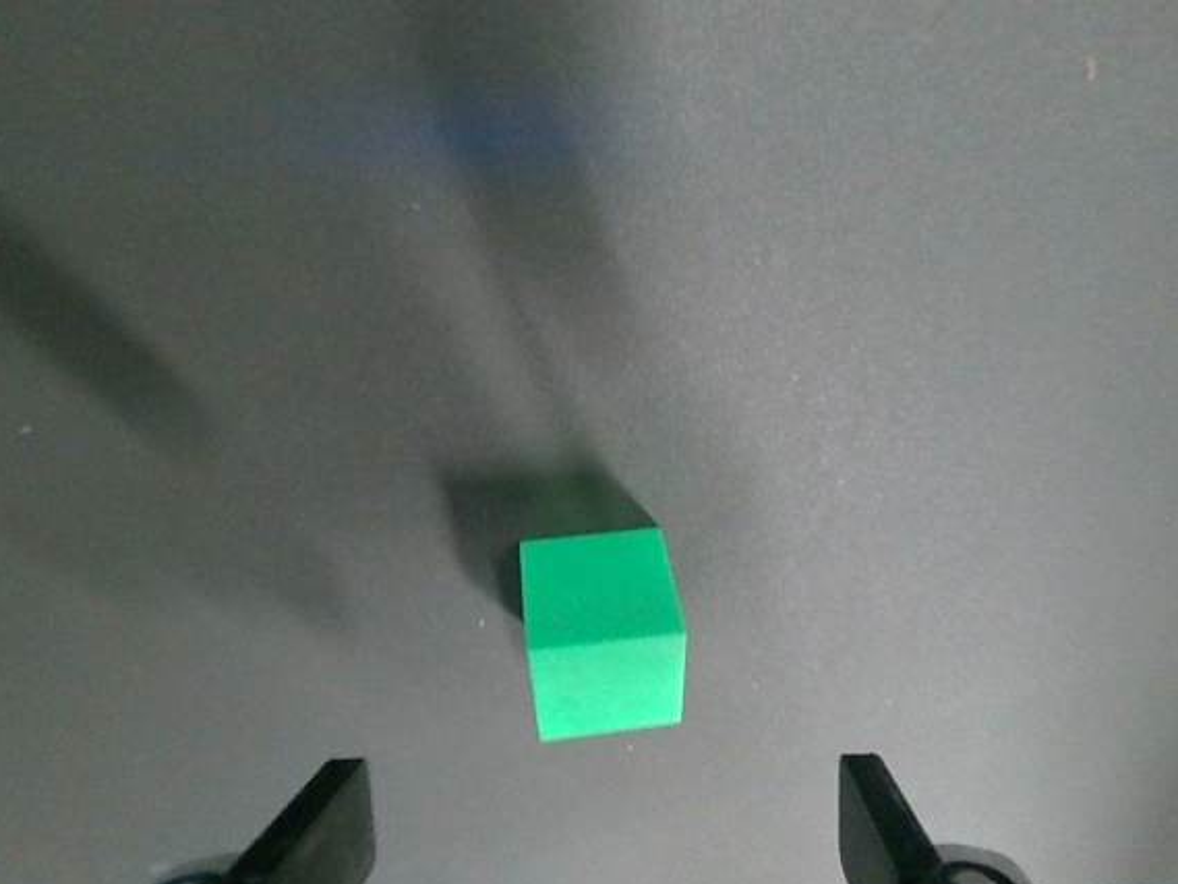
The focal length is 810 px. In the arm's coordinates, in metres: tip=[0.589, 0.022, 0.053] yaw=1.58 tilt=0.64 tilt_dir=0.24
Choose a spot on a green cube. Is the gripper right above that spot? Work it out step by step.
Green cube: pixel (603, 620)
Going straight down, the gripper lands at: (592, 698)
Error right in the picture ≈ 0.004 m
Error up in the picture ≈ 0.019 m
Picture right, in the arm's axes = (cos(yaw), sin(yaw)) = (cos(1.58), sin(1.58)) = (-0.009, 1.000)
Picture up, in the arm's axes = (-sin(yaw), cos(yaw)) = (-1.000, -0.009)
Move = error right × picture right + error up × picture up = 0.004 × (-0.009, 1.000) + 0.019 × (-1.000, -0.009) = (-0.019, 0.004) m
Target = tip + move = (0.589, 0.022) + (-0.019, 0.004) = (0.570, 0.026) m
Distance to move = √((-0.019)² + 0.004²) = 0.019 m
Lined up (within 0.02 m)? 0.019 < 0.02, so yes
